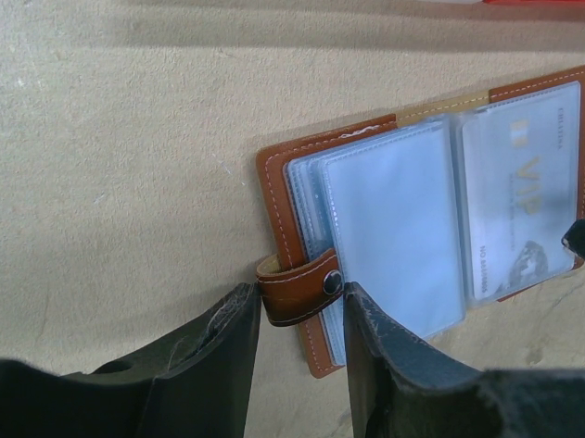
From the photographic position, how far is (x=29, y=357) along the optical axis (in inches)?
5.82

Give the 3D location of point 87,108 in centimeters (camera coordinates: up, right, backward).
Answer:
(3.5, -6.4, -13.0)

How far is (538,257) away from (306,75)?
14.1cm

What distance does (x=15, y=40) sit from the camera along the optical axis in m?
0.12

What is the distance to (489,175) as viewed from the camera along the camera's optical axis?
164 millimetres

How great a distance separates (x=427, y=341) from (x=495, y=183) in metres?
0.09

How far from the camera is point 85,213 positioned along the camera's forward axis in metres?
0.14

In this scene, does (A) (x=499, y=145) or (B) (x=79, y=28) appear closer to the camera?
(B) (x=79, y=28)

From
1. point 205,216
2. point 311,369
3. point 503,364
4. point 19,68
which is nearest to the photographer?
point 19,68

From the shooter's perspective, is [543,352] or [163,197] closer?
[163,197]

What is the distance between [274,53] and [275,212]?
2.19 inches

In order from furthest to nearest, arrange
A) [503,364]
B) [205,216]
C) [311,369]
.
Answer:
[503,364]
[311,369]
[205,216]

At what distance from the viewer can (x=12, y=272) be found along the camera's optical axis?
0.453ft

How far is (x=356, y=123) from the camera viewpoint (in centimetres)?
15.4

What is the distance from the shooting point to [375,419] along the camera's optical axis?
0.221 feet

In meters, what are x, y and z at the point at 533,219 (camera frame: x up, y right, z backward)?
(0.000, 0.113, -0.178)

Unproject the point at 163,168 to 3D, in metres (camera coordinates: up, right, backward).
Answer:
(0.017, -0.044, -0.141)

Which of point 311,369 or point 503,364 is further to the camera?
point 503,364

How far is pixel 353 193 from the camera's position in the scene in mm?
150

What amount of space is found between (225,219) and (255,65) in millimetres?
56

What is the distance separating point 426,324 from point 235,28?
0.15 m

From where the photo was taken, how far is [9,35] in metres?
0.12

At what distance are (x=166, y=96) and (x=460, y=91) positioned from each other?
0.378 feet
